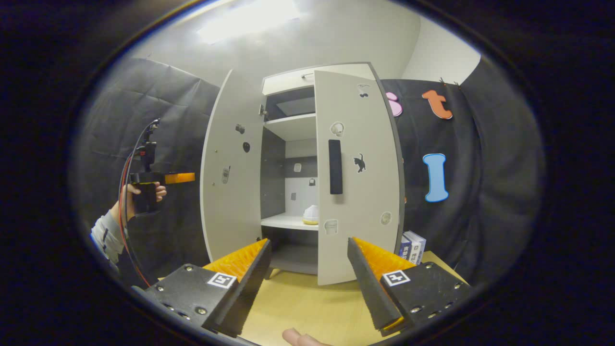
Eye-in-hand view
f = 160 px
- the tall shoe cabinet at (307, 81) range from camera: 563 mm.
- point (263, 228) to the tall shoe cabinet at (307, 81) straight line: 725 mm.
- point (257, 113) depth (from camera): 548 mm.
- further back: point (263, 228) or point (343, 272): Point (263, 228).
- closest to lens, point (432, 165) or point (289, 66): Point (432, 165).
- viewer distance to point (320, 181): 401 mm.
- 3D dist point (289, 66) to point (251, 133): 1740 mm.
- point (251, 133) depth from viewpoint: 513 mm.
